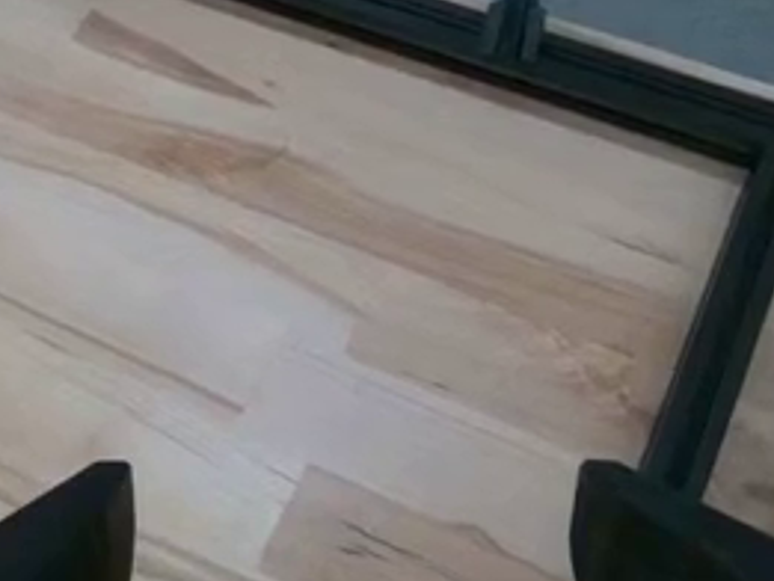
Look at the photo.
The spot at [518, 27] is 3 cm above the table.
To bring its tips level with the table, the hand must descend 23 cm.
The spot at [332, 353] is 0 cm above the table.
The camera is 34 cm above the table.
